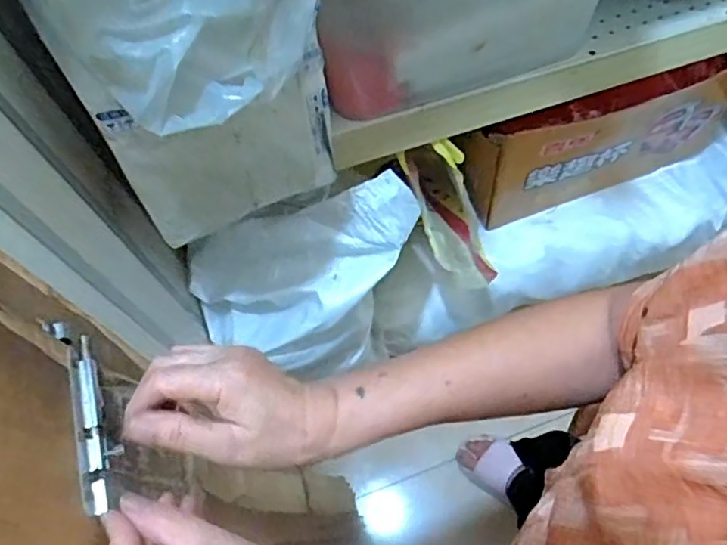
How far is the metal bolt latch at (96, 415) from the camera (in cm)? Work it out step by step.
Endpoints: (81, 334), (99, 519)
Real span ≈ 10.8 cm
Apparent span = √((99 - 81)² + (519 - 334)²) = 186 px
Focal length ≈ 590 px
Depth = focal length · real span / apparent span = 590 · 10.8 / 186 = 34.3 cm
